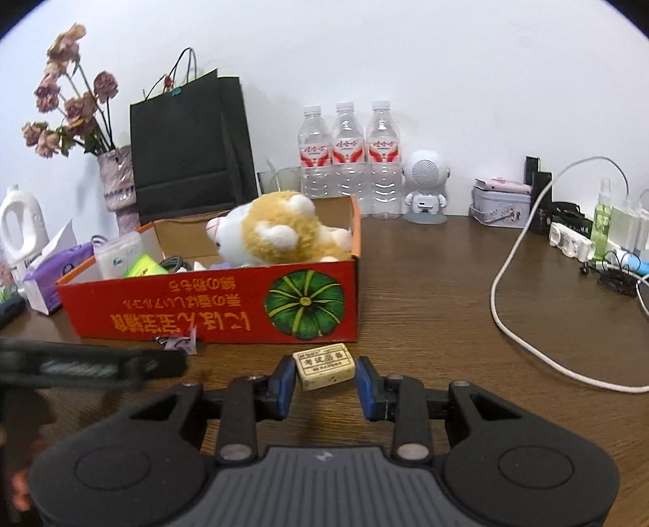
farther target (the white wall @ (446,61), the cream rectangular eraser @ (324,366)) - The white wall
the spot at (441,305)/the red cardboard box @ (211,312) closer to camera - The red cardboard box @ (211,312)
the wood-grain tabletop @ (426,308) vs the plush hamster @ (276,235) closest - The plush hamster
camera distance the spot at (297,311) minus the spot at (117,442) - 17.1 cm
